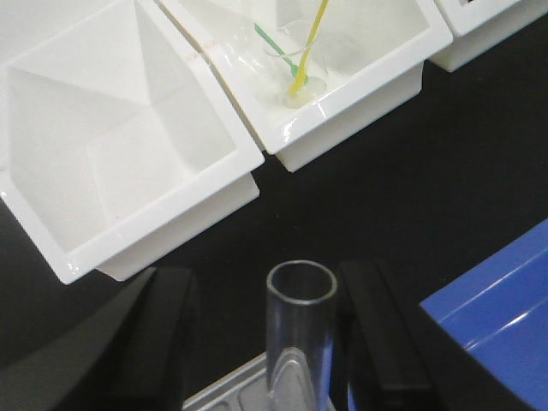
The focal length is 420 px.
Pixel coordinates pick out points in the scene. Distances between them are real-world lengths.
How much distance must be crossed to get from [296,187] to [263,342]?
122mm

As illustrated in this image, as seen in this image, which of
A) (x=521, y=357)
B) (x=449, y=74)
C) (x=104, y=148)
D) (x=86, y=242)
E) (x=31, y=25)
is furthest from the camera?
(x=104, y=148)

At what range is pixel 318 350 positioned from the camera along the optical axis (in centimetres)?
10.6

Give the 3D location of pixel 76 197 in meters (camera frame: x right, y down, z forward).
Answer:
(-0.152, 0.007, 0.343)

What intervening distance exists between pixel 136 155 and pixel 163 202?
160 millimetres

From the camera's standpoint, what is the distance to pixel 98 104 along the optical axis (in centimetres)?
43.9

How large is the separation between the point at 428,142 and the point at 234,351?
0.207 meters

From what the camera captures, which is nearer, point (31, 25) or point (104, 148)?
point (31, 25)

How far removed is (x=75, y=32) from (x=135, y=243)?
0.233 meters

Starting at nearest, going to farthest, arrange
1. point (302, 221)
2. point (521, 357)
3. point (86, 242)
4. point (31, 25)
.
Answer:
1. point (521, 357)
2. point (86, 242)
3. point (302, 221)
4. point (31, 25)

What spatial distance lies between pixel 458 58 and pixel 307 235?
0.195 m

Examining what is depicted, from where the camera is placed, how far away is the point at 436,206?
28.6 centimetres

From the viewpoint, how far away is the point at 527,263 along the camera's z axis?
21.4 cm

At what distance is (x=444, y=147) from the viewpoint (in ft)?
1.029

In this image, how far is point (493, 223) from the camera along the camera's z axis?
26.5 cm

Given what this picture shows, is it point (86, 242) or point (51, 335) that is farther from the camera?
point (51, 335)

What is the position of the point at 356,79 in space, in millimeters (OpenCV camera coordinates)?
(64, -76, 294)

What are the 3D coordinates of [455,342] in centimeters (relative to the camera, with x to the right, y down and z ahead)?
(3.6, 2.9, 8.1)

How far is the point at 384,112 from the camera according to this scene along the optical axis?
0.350 m

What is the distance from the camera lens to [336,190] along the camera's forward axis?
32.2cm

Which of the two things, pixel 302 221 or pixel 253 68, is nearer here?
pixel 302 221

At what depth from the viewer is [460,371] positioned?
0.236ft

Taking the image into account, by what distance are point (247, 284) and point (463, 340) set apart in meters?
0.138
